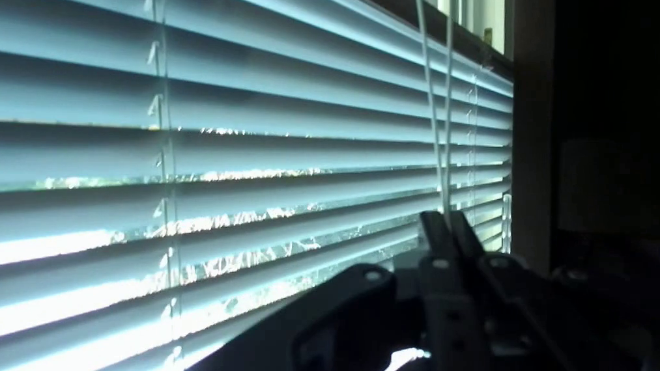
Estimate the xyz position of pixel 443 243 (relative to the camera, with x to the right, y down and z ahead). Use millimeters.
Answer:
(33, 17, 137)

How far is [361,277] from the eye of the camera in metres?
0.117

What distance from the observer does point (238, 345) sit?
9.5 cm

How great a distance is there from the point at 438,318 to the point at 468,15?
0.672m

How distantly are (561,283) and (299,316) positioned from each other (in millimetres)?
65

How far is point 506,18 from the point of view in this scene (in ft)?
2.205

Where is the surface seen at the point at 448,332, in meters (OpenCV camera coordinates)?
(0.023, 0.028, 0.091)

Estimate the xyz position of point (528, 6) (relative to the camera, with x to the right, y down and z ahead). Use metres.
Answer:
(0.195, -0.176, 0.465)

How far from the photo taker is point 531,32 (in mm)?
466

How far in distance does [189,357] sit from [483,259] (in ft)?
0.643

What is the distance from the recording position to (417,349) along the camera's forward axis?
0.123m

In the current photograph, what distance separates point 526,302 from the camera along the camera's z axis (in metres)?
0.099

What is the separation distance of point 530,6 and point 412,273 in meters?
0.427

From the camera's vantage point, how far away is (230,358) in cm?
9.2

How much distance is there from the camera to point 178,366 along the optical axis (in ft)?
0.851

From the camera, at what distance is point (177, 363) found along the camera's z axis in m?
0.260
